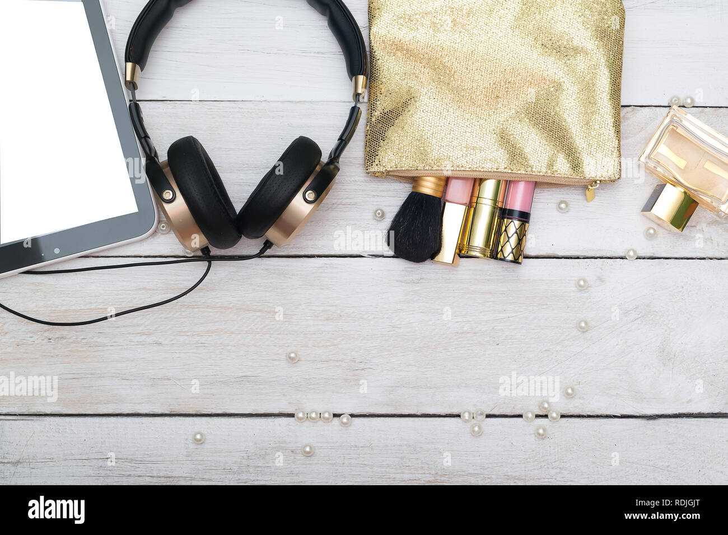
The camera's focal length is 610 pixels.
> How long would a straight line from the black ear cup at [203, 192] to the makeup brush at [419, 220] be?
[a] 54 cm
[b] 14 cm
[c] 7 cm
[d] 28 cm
b
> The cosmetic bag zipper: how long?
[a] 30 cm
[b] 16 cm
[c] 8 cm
b
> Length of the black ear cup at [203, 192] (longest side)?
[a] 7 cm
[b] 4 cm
a
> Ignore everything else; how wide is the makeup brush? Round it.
3 cm
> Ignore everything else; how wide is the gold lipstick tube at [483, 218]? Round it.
2 cm
